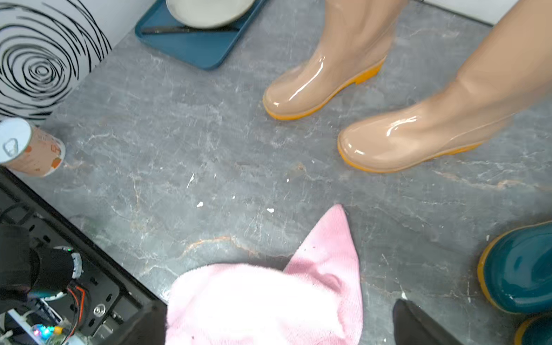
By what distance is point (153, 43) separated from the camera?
51.3 cm

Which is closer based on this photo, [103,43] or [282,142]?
[282,142]

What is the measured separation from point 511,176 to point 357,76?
0.942ft

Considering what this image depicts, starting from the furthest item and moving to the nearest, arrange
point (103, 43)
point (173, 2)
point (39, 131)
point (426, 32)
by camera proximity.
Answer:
point (103, 43)
point (173, 2)
point (426, 32)
point (39, 131)

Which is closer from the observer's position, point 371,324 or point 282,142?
point 371,324

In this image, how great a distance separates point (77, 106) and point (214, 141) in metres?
0.295

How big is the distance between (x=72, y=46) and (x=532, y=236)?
0.868m

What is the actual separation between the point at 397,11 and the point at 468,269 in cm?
35.6

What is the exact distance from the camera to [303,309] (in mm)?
309

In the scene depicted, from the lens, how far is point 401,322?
8.5 centimetres

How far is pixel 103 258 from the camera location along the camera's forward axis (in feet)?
1.214

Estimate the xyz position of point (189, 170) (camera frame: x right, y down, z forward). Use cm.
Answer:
(-14.9, -0.2, 41.0)

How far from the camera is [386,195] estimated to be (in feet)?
1.214

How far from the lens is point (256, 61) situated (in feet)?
1.578

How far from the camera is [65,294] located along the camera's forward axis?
0.338 meters

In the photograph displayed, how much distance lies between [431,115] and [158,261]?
1.442 feet

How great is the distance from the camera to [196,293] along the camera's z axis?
330 mm

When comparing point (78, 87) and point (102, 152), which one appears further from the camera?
point (78, 87)

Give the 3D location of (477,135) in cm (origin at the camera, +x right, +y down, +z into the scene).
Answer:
(28.6, -4.9, 33.0)

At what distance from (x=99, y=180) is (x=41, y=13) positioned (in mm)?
323

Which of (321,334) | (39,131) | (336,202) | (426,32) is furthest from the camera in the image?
(426,32)

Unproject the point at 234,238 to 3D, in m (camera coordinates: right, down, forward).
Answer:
(-0.064, 0.097, 0.365)

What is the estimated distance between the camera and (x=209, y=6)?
20.72 inches
